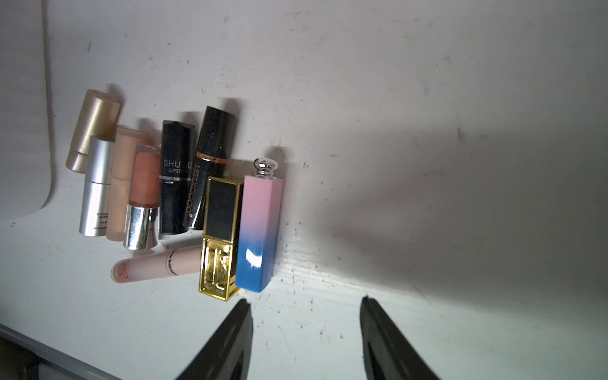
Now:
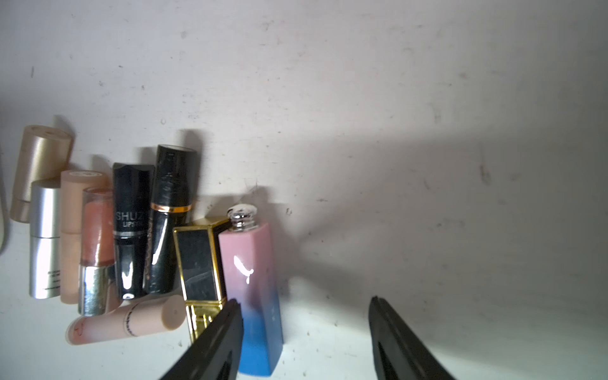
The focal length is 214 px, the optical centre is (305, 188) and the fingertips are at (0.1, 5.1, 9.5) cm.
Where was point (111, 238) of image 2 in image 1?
[157, 183]
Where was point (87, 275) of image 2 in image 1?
[133, 213]
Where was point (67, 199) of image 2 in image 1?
[120, 150]
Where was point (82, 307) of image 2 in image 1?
[126, 241]
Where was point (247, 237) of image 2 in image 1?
[268, 183]
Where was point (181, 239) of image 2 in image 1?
[214, 188]
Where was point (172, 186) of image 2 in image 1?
[217, 139]
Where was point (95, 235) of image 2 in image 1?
[143, 180]
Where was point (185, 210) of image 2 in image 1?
[223, 162]
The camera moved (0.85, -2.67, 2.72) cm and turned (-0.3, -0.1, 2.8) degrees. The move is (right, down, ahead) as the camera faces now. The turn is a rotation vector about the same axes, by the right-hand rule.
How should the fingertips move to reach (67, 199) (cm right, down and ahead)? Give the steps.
Match in image 1: (120, 150)
Lens distortion: small
Without the rotation = (120, 150) rotated by (0.3, 0.1, -2.8) degrees = (119, 158)
Disparity in x = 119 - 67 = 52 px
Pixels from centre = 119 - 305 = -186 px
Depth = (focal length · move right - pixels from centre · move ahead) / disparity = (214 · 0.85 - (-186) · 2.72) / 52 = (181.9 - (-505.92)) / 52 = 687.82 / 52 = 13.2 cm
Right of the camera = (x - centre x) · depth / focal length = (67 - 305) · 13.2 / 214 = -14.7 cm
Down from the camera = (y - centre y) · depth / focal length = (199 - 188) · 13.2 / 214 = 0.7 cm
Offset = (right, down, depth) - fingertips = (-14.7, 0.7, 13.2) - (0.1, 5.1, 9.5) = (-14.8, -4.4, 3.7) cm
Would closing now pinch that exact spot? no
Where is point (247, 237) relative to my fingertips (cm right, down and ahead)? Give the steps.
Match in image 1: (268, 183)
Lens distortion: small
Without the rotation = (268, 183) rotated by (0.3, 0.1, -2.8) degrees = (268, 184)
Disparity in y = 184 - 237 = -53 px
Pixels from centre = 184 - 188 = -4 px
Depth = (focal length · move down - pixels from centre · move ahead) / disparity = (214 · (-2.67) - (-4) · 2.72) / (-53) = (-571.38 - (-10.88)) / (-53) = -560.5 / (-53) = 10.6 cm
Right of the camera = (x - centre x) · depth / focal length = (247 - 305) · 10.6 / 214 = -2.9 cm
Down from the camera = (y - centre y) · depth / focal length = (237 - 188) · 10.6 / 214 = 2.4 cm
Offset = (right, down, depth) - fingertips = (-2.9, 2.4, 10.6) - (0.1, 5.1, 9.5) = (-3.0, -2.7, 1.1) cm
Would closing now pinch that exact spot? no
